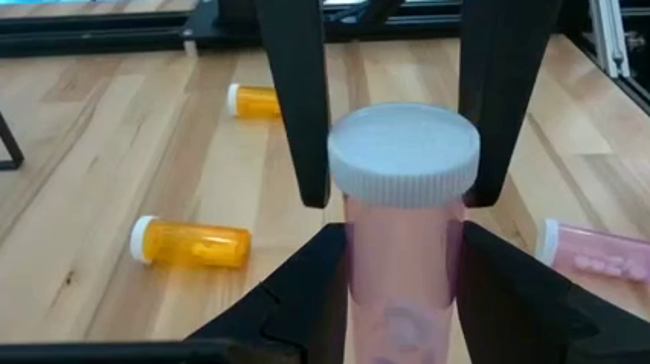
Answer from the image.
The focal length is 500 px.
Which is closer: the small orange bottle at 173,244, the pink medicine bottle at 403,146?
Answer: the pink medicine bottle
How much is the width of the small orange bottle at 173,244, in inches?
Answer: 0.9 inches
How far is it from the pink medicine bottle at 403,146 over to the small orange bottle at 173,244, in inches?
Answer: 9.1 inches
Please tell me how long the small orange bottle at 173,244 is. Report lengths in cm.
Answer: 6.7 centimetres
